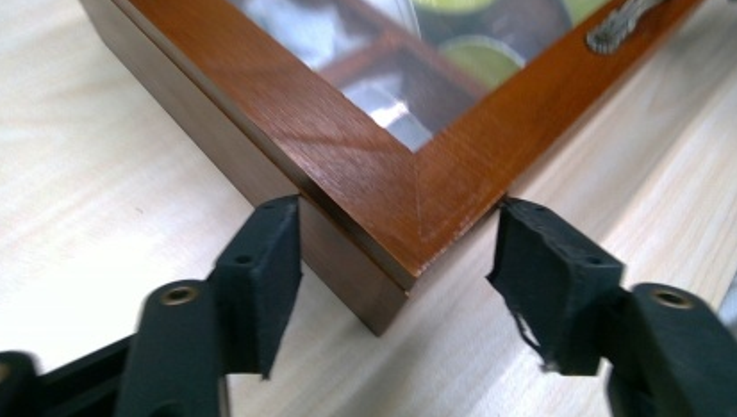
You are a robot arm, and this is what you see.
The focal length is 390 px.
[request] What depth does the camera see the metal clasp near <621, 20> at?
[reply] 4.5 in
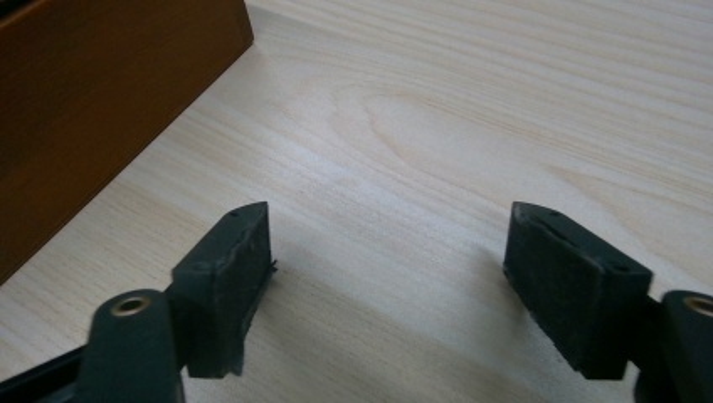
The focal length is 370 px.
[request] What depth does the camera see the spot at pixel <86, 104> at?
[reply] 4.1 in
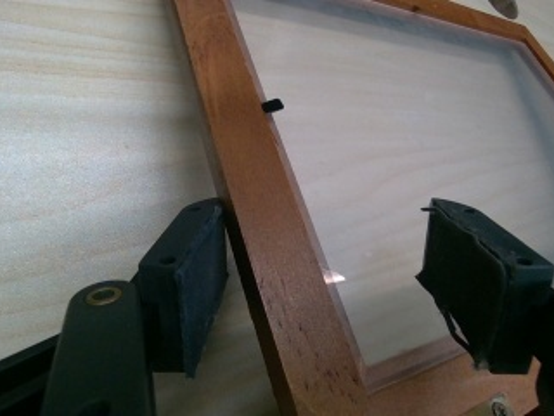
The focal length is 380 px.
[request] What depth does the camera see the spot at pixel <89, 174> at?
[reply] 4.5 in
